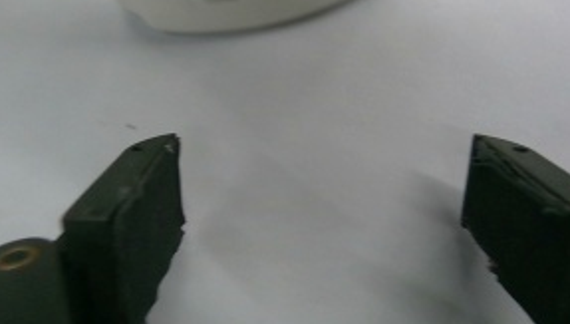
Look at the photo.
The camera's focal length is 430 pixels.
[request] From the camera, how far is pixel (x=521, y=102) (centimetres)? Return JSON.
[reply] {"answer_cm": 12.2}
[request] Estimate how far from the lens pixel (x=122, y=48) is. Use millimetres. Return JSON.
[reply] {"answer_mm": 141}
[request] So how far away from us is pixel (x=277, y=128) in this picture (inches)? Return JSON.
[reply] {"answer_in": 4.9}
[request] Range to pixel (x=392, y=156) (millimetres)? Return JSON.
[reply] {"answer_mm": 119}
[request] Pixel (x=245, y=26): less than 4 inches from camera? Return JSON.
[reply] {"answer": false}
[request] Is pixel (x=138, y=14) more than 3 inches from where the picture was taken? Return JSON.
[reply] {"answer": true}
